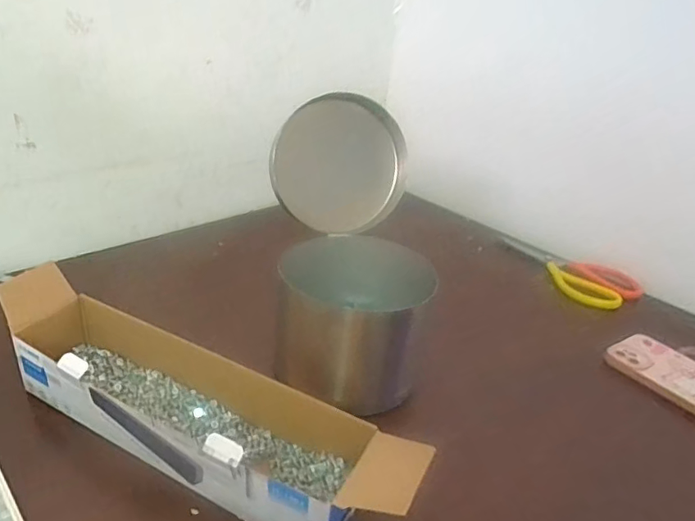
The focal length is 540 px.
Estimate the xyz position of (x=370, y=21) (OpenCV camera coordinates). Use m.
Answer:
(0.034, -0.427, 0.988)

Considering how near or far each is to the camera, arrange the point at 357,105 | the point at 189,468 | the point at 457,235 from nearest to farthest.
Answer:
1. the point at 189,468
2. the point at 357,105
3. the point at 457,235

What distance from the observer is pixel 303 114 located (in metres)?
0.572

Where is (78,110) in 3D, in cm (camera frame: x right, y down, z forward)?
(-35.5, -19.8, 66.7)

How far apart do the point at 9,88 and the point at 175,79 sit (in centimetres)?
21.8

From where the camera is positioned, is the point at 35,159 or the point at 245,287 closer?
the point at 35,159

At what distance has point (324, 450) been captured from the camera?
456 millimetres

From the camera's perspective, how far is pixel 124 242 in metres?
0.790

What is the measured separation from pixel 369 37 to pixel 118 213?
0.556 metres

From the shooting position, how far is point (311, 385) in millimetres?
536

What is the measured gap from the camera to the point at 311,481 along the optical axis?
42.4 cm

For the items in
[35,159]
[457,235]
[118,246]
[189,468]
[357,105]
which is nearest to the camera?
[189,468]

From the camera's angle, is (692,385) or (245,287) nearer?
(692,385)

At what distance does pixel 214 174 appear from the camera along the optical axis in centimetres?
85.7

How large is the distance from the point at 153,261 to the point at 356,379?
1.309 feet

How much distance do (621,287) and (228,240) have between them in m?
0.551

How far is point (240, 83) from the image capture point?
0.811m

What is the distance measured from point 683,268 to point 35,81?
885 millimetres

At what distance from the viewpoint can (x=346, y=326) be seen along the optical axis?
506mm

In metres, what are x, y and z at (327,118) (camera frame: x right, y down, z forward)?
(-0.025, -0.152, 0.583)

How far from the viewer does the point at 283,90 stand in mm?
895

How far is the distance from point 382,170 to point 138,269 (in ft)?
1.296

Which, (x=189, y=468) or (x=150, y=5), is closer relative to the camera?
(x=189, y=468)
